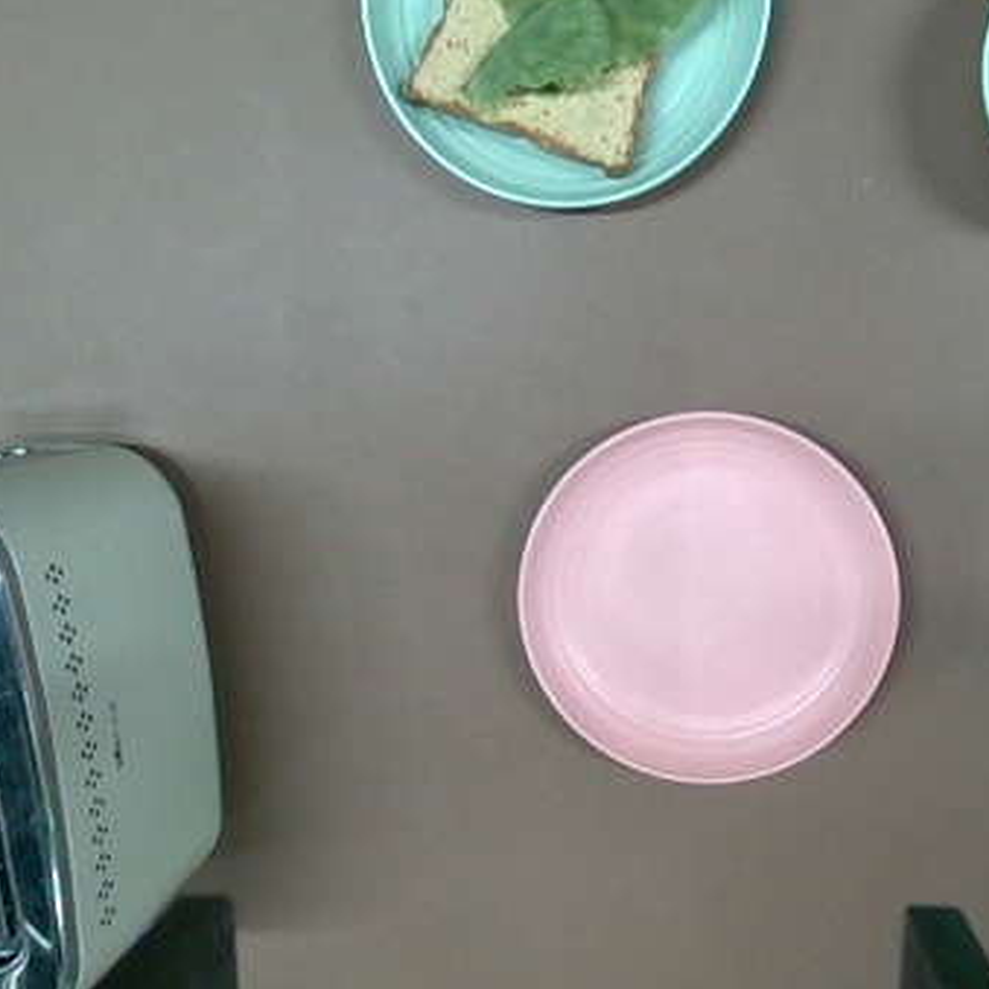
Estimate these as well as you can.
1. In the real world, how wide is the pink plate @ 707,593? Tell me briefly.
Probably around 0.199 metres.
2. Can you tell how far the blue plate @ 713,53 is from the camera? Answer in a sentence.
I'd say 0.556 metres.
3. how far away is the pink plate @ 707,593 from the camera in this shot
Answer in a sentence.
It's roughly 0.611 metres from the lens.
